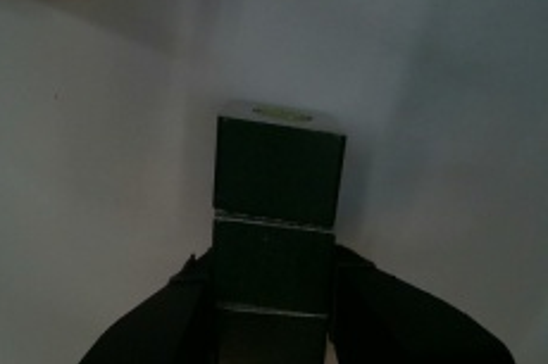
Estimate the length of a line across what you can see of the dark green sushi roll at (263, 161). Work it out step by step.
Actual size ~ 3.5 cm
Edge pixels: (218, 155), (338, 172)
Size in the image = sqrt((338 - 218)**2 + (172 - 155)**2) = 121 px
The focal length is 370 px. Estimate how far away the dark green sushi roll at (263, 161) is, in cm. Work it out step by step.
Distance from the camera = focal length * actual size / size in the image = 370 * 3.5 / 121 = 10.7 cm
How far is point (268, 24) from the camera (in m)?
0.141
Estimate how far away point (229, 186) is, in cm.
10.9
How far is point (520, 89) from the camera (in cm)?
13.4
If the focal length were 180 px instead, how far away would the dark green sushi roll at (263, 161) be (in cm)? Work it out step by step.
Distance from the camera = focal length * actual size / size in the image = 180 * 3.5 / 121 = 5.2 cm
